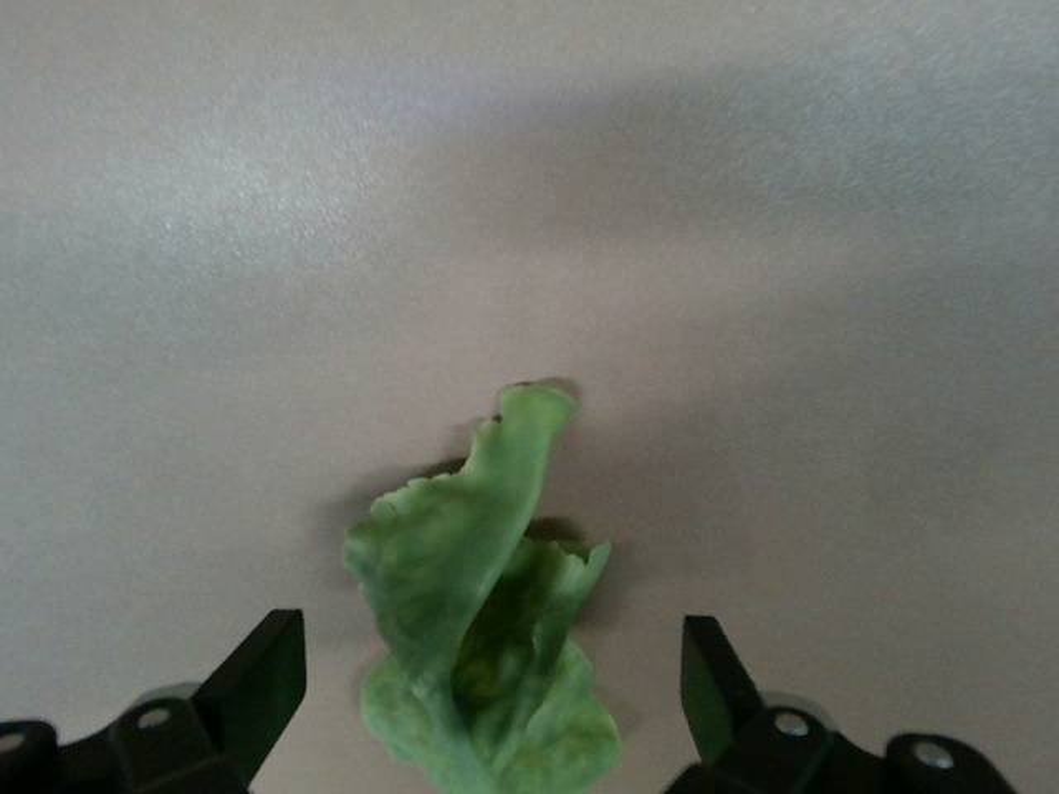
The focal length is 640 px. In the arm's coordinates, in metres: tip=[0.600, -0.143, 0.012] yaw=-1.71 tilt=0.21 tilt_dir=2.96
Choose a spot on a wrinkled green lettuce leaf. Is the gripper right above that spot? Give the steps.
Wrinkled green lettuce leaf: pixel (480, 695)
Where the gripper would land: (494, 646)
Error right in the image ≈ -0.002 m
Error up in the image ≈ -0.002 m
Image right, in the arm's axes = (cos(yaw), sin(yaw)) = (cos(-1.71), sin(-1.71)) = (-0.139, -0.990)
Image up, in the arm's axes = (-sin(yaw), cos(yaw)) = (0.990, -0.139)
Move = error right · image right + error up · image up = -0.002 · (-0.139, -0.990) + (-0.002) · (0.990, -0.139) = (-0.002, 0.002) m
Target = tip + move = (0.600, -0.143) + (-0.002, 0.002) = (0.598, -0.141) m
Length of the move = √((-0.002)² + 0.002²) = 0.003 m
Lined up (within 0.02 m)? 0.003 < 0.02, so yes
